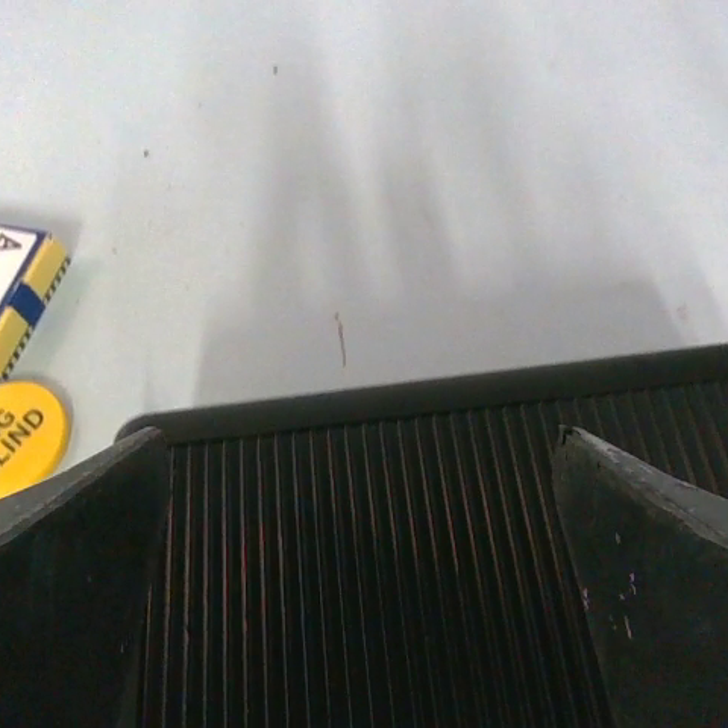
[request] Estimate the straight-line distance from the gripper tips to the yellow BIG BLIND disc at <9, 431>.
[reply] 18.3 centimeters
